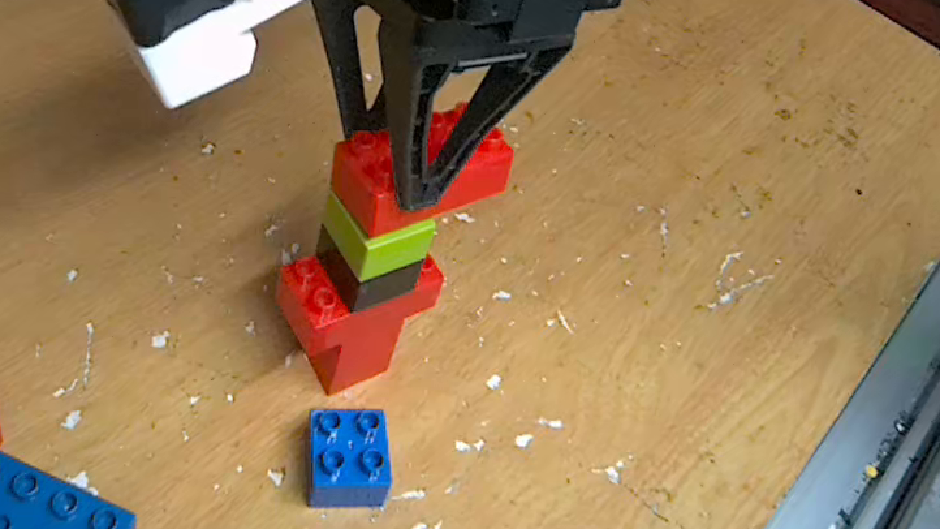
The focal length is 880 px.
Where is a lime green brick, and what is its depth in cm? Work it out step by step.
Location: (374, 254)
Edge pixels: (327, 231), (426, 256)
Size in the image = sqrt((426 - 327)^2 + (256 - 231)^2) = 102 px
True size: about 3.9 cm
Distance = focal length * true size / size in the image = 880 * 3.9 / 102 = 33.6 cm
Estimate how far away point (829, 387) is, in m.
0.449
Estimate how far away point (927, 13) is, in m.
0.741
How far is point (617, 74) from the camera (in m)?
0.591
